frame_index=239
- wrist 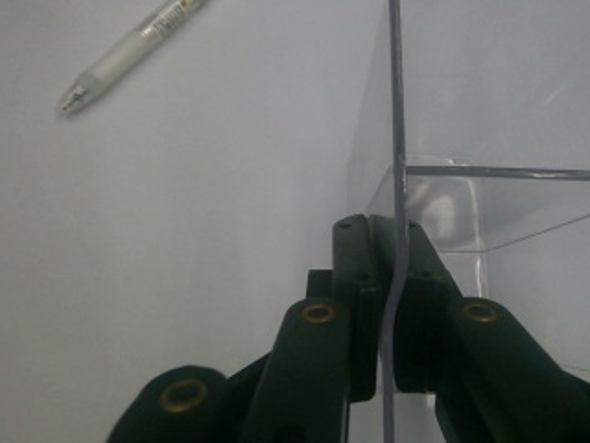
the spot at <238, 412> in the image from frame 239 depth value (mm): 62
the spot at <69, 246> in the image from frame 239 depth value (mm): 188
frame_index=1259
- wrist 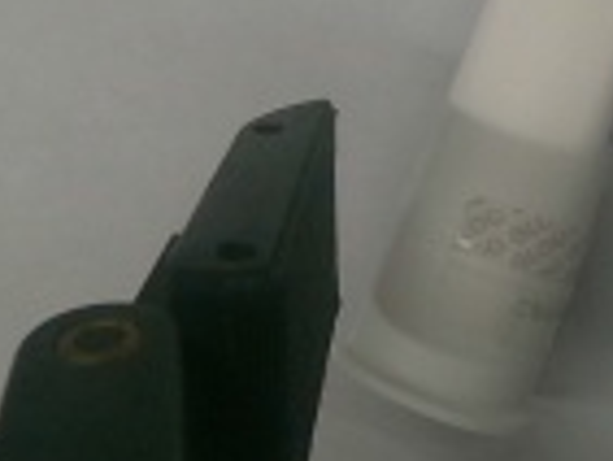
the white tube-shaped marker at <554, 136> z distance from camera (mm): 105
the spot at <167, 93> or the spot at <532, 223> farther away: spot at <167, 93>
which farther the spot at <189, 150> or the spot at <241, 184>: spot at <189, 150>
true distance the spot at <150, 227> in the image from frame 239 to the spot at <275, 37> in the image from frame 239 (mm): 125
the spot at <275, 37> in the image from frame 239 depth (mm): 226
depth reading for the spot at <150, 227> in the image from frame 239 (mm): 193
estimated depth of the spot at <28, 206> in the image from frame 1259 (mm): 152
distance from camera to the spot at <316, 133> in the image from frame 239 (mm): 213
